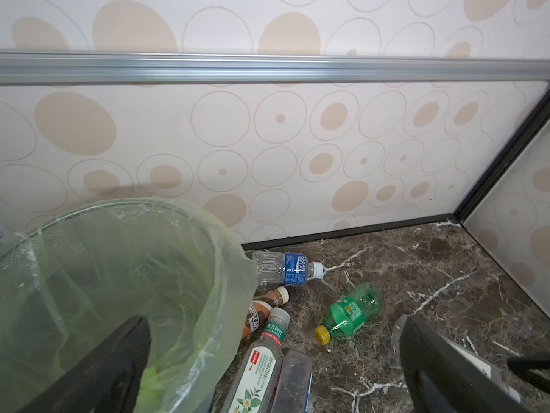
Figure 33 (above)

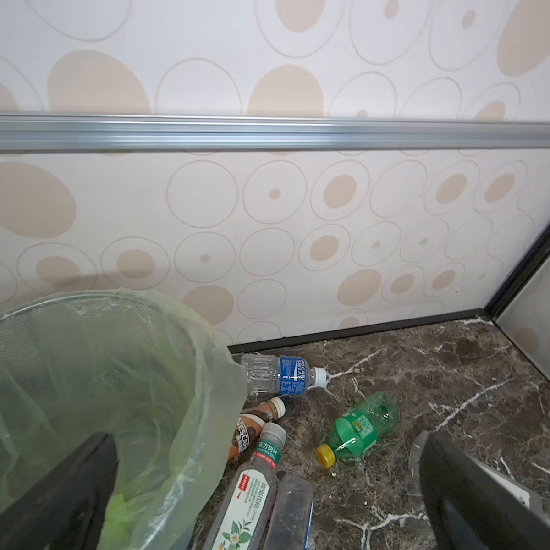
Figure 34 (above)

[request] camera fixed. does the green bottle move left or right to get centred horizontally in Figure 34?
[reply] Left.
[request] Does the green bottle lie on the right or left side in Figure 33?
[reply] Right.
